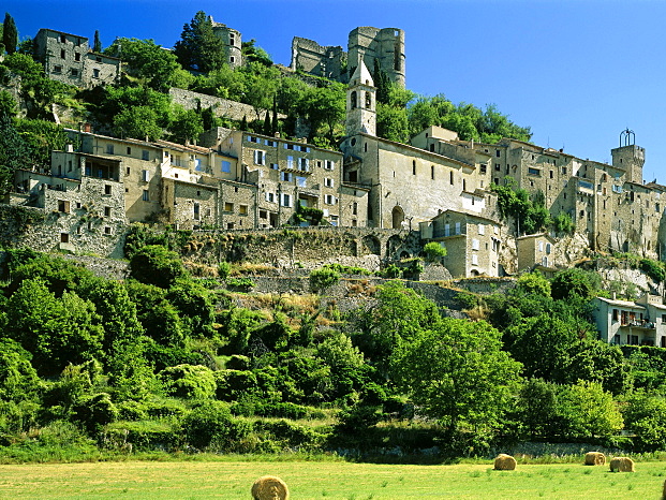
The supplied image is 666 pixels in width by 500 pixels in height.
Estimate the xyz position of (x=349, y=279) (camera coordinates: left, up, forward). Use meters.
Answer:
(-1.07, -1.94, 66.52)

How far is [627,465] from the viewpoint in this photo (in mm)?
37943

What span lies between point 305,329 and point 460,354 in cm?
1111

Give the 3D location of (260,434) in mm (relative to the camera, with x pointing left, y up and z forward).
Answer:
(3137, -7948, 43974)

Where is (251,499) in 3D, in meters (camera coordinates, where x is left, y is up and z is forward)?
(2.26, -6.93, 28.30)

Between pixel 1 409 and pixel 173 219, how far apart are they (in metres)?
32.2

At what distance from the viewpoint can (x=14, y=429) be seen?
136 feet

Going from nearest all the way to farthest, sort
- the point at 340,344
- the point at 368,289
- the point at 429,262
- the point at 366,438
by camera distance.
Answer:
the point at 366,438
the point at 340,344
the point at 368,289
the point at 429,262

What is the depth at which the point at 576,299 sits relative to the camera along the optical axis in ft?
232

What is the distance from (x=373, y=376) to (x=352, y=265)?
2336 centimetres

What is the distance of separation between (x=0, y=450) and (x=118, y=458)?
437 cm

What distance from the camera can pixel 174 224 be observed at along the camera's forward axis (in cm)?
7250

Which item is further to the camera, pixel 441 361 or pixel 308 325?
pixel 308 325

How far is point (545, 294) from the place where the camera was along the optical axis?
72.2 meters

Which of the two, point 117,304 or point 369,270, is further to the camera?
point 369,270

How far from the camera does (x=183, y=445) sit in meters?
42.0

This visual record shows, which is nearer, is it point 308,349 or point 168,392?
point 168,392

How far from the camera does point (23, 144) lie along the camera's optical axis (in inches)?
2800

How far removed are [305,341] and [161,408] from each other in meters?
13.5

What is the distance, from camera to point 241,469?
3735 centimetres

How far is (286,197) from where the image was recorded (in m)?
79.7

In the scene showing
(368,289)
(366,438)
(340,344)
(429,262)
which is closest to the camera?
(366,438)

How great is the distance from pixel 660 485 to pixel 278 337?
2761 cm
